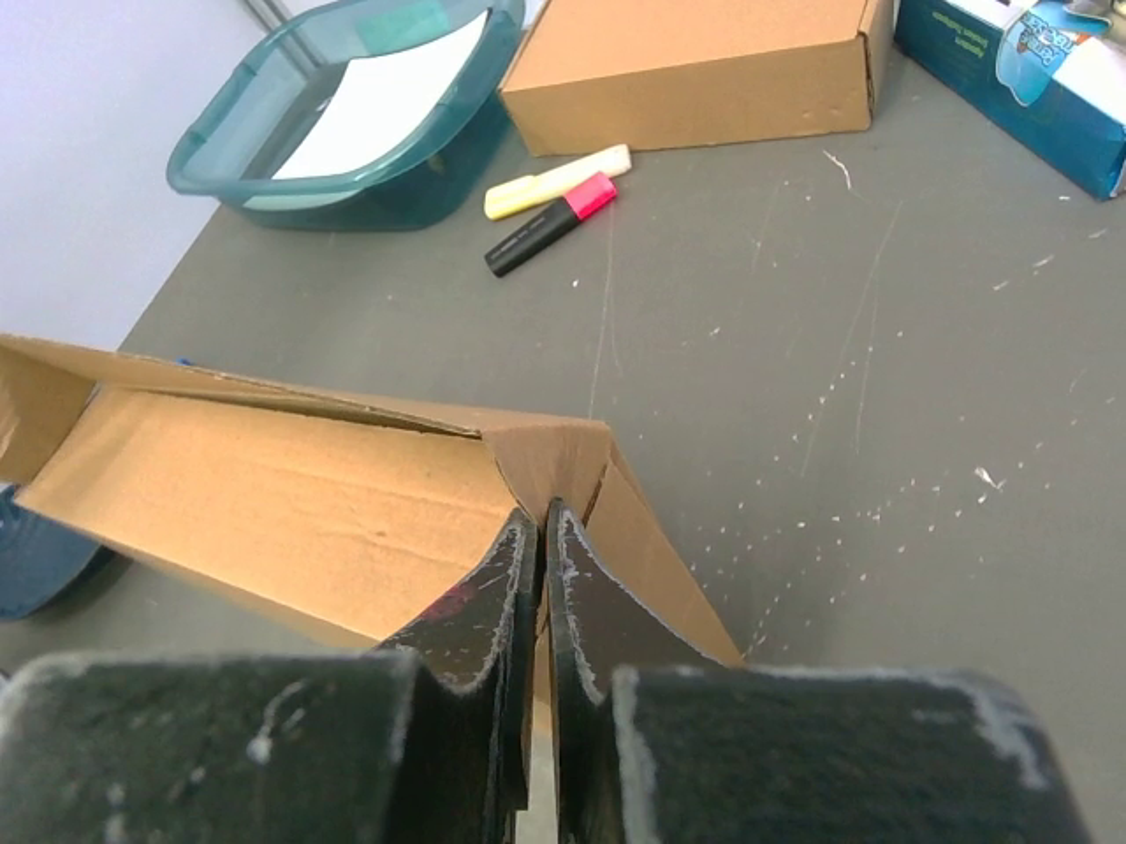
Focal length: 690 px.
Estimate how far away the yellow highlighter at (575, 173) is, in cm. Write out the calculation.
True size ≈ 11.6 cm
Opposite edges: (484, 207), (628, 154)
Size in pixels = √((628 − 484)² + (207 − 154)²) = 153 px
Depth = focal length × true size ÷ size in pixels = 690 × 11.6 ÷ 153 = 52.3 cm
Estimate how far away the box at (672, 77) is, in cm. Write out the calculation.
True size ≈ 26.3 cm
Opposite edges: (505, 77), (882, 77)
Size in pixels = 882 − 505 = 377 px
Depth = focal length × true size ÷ size in pixels = 690 × 26.3 ÷ 377 = 48.1 cm
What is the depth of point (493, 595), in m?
0.096
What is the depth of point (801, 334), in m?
0.377
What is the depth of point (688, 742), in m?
0.031
